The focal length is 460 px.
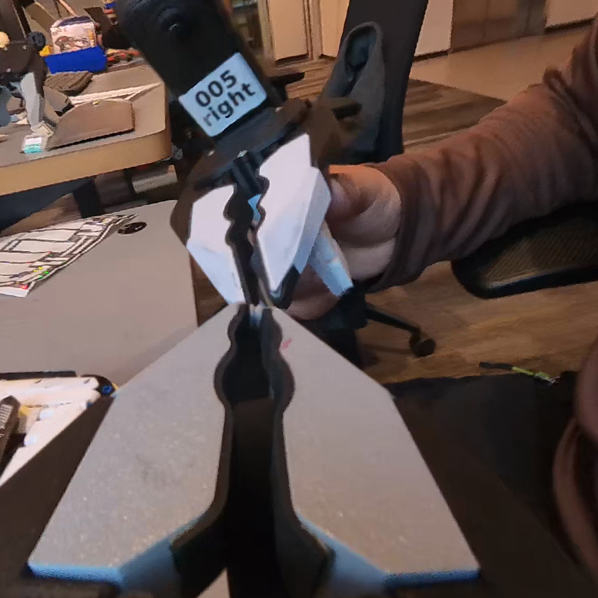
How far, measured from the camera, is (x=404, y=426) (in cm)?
8.8

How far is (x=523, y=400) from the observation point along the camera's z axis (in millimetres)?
352

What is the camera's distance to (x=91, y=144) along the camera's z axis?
0.581m

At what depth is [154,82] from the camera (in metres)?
1.070

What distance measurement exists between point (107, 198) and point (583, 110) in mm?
618

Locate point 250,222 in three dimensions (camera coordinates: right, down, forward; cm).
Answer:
(-2.5, -3.3, 21.8)

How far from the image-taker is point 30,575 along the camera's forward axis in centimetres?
5.6

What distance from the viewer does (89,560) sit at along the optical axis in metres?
0.059

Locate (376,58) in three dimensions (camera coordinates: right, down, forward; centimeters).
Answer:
(13.9, -45.8, 99.3)

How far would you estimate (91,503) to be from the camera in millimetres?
67

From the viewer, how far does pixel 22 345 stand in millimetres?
347

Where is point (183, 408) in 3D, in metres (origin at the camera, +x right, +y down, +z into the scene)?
(-0.024, 0.022, 0.089)

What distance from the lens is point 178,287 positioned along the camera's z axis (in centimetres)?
39.8
